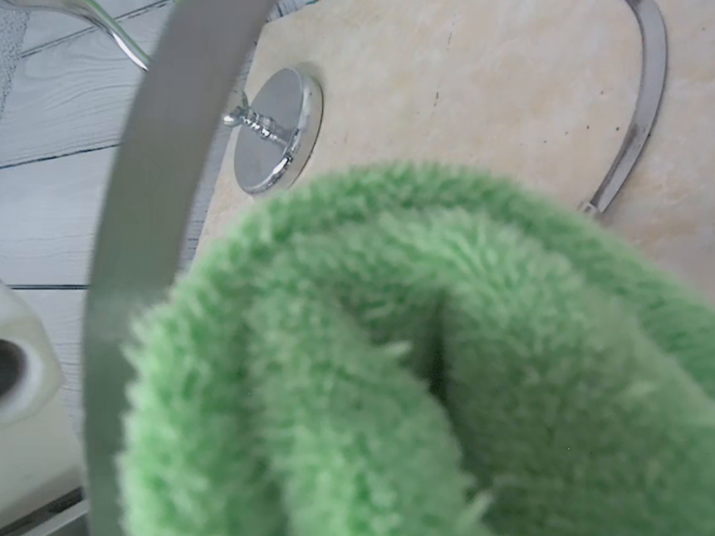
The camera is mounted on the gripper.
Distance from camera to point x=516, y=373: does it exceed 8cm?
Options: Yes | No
No
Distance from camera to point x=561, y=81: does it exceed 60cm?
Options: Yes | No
No
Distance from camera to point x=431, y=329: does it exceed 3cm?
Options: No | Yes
Yes
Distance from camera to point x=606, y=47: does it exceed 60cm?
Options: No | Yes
No
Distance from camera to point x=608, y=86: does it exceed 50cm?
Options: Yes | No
No
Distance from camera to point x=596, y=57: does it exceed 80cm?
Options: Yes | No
No
